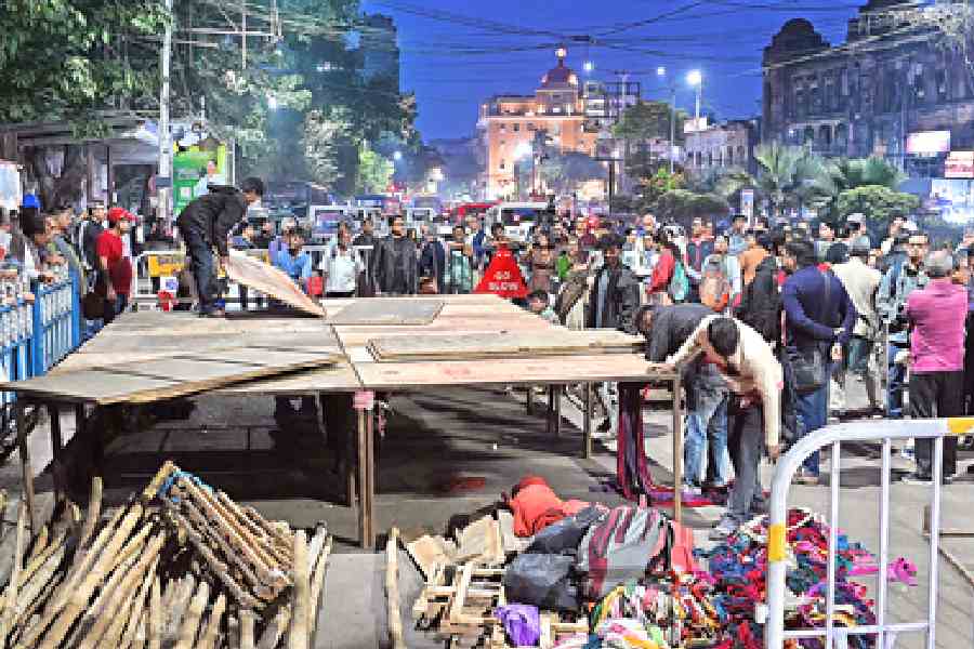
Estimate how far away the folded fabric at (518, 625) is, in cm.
609.4
